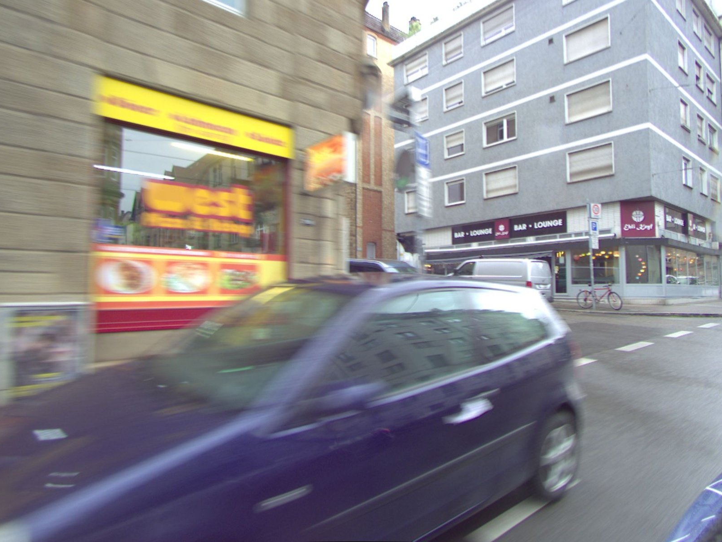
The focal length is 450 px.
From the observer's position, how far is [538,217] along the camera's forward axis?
22.2 m

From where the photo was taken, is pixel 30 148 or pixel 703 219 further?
pixel 703 219

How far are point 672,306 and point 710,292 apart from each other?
8.21 metres

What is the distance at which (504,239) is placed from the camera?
23.6 meters

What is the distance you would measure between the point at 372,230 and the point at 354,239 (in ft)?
6.91

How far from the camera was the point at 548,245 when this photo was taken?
21.3 m

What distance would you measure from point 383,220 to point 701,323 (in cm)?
2463

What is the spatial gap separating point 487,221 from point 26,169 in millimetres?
22277

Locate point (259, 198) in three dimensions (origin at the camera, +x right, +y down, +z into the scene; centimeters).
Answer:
(-168, -116, 740)

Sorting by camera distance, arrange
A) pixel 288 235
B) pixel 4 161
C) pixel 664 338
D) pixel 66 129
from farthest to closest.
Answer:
pixel 664 338
pixel 288 235
pixel 66 129
pixel 4 161

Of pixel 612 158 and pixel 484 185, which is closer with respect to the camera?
pixel 612 158

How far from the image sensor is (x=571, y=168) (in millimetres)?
20860

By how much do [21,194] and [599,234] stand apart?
18355mm

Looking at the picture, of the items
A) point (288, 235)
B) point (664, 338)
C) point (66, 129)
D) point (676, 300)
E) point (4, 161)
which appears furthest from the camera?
point (676, 300)

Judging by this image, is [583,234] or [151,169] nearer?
[151,169]

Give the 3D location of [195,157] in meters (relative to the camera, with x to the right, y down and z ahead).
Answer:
(-3.64, -2.39, 9.80)

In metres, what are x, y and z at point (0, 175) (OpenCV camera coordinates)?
(-3.83, -0.97, 4.73)

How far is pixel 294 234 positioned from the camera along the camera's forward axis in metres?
7.19

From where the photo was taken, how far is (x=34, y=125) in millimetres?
4980

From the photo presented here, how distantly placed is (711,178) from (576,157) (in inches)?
369

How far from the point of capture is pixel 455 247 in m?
25.6

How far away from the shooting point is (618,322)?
1303 centimetres

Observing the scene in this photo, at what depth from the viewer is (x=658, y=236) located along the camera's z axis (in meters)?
18.6
